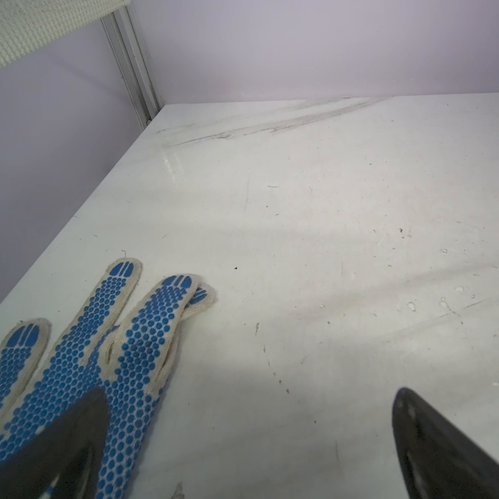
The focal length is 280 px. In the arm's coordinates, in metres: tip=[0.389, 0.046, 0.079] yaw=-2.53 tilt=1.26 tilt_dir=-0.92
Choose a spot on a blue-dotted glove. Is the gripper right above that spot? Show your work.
Blue-dotted glove: pixel (120, 359)
Spot straight below the gripper: (267, 452)
Offset right in the picture ≈ -0.077 m
Offset up in the picture ≈ 0.040 m
Picture right, in the arm's axes = (cos(yaw), sin(yaw)) = (cos(-2.53), sin(-2.53)) = (-0.819, -0.574)
Picture up, in the arm's axes = (-sin(yaw), cos(yaw)) = (0.574, -0.819)
Move = offset right * picture right + offset up * picture up = -0.077 * (-0.819, -0.574) + 0.040 * (0.574, -0.819) = (0.086, 0.011) m
New position = tip + move = (0.389, 0.046) + (0.086, 0.011) = (0.475, 0.057) m
Distance to move = sqrt(0.086^2 + 0.011^2) = 0.087 m
Lined up (within 0.02 m)? 0.087 >= 0.02, so no
